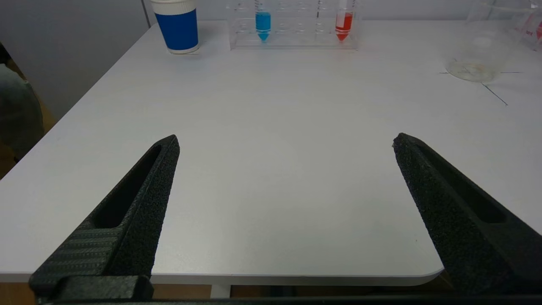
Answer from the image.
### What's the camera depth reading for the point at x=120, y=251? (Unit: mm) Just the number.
69

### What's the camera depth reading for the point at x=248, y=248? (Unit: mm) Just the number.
226

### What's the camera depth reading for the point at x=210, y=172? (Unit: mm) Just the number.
288

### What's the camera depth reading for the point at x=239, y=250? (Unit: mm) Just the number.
224

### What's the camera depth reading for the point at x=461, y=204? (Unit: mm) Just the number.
79

